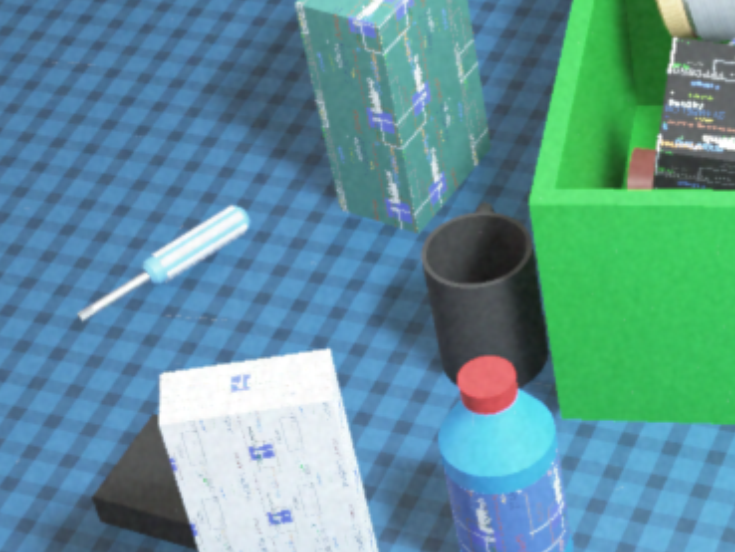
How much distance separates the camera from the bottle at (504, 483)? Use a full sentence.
In this image, the depth of the bottle at (504, 483) is roughly 1.25 meters.
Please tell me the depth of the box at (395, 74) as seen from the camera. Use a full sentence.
As far as I can tell, the box at (395, 74) is 1.46 meters from the camera.
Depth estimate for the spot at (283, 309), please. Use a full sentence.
The distance between the lens and the spot at (283, 309) is 1.51 meters.
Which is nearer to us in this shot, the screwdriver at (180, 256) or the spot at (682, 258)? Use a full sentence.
Weighing the screwdriver at (180, 256) against the spot at (682, 258) for camera distance, the nearer is the spot at (682, 258).
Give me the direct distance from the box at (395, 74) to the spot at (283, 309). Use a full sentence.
The straight-line distance between the box at (395, 74) and the spot at (283, 309) is 0.17 meters.
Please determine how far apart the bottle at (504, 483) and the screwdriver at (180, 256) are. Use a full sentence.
The segment joining the bottle at (504, 483) and the screwdriver at (180, 256) has a length of 0.37 meters.
